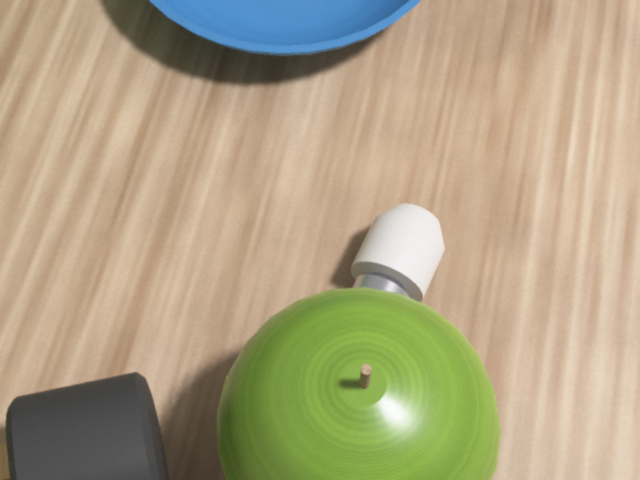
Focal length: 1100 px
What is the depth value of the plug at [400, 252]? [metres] 0.328 metres
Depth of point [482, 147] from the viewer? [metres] 0.374 metres
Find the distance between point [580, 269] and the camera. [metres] 0.353 metres
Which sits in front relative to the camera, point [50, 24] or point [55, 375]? point [55, 375]
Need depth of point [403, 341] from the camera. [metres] 0.269 metres
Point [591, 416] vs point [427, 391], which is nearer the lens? point [427, 391]
